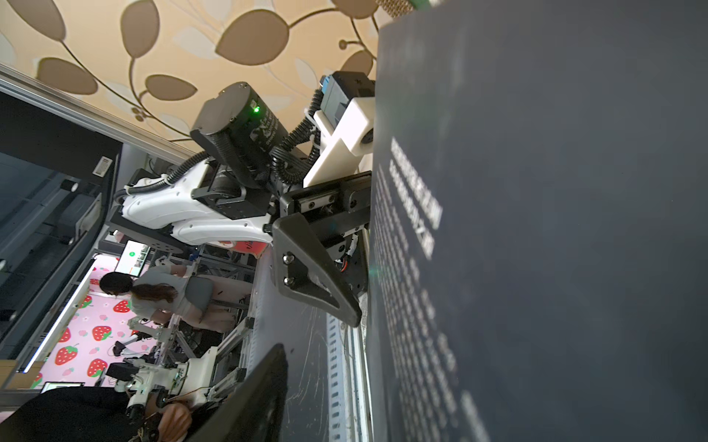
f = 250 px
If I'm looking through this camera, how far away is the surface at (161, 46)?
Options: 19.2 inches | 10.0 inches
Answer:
19.2 inches
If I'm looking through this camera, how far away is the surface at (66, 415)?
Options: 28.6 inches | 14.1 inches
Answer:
28.6 inches
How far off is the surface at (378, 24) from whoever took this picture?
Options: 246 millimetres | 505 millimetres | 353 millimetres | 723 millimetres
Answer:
505 millimetres
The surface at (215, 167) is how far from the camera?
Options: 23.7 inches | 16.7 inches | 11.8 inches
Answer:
11.8 inches
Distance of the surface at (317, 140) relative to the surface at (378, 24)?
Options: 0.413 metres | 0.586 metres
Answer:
0.413 metres
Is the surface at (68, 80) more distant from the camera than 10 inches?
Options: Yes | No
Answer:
Yes
